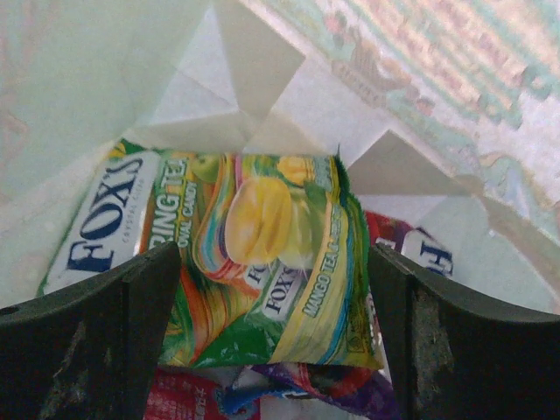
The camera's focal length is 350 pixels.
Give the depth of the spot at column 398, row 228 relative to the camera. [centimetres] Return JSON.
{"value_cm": 20.9}

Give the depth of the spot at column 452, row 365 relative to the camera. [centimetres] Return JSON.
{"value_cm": 7.4}

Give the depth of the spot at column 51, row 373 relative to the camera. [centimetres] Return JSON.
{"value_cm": 6.8}

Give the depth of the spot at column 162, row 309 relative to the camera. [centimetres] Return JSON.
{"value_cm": 12.8}

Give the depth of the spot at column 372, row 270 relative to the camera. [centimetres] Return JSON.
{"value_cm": 14.1}

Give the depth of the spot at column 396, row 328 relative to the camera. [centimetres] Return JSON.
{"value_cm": 11.0}

